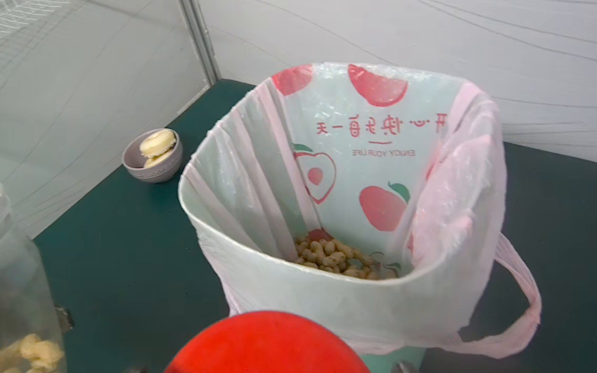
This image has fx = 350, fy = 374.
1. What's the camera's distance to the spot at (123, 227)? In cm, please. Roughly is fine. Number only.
63
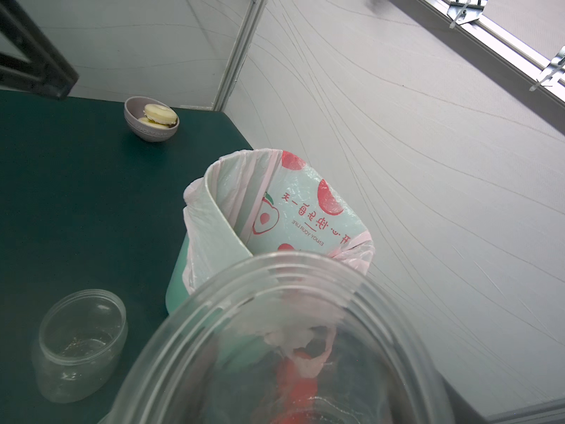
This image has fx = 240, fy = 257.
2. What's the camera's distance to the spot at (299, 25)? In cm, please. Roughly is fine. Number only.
68
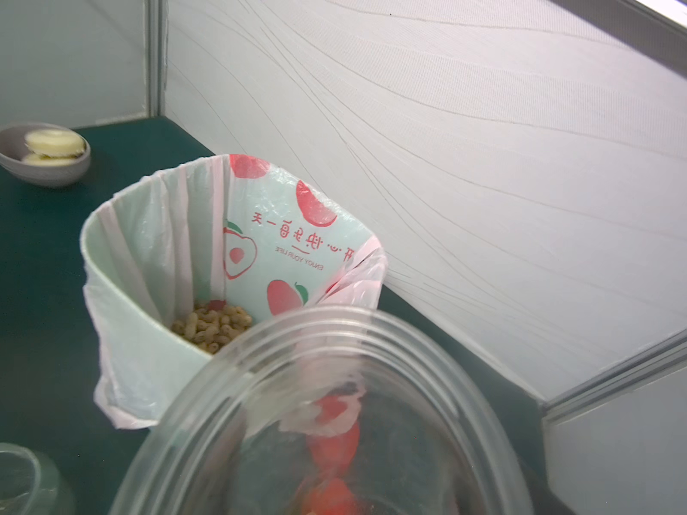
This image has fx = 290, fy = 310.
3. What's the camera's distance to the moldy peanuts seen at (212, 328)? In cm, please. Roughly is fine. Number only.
35
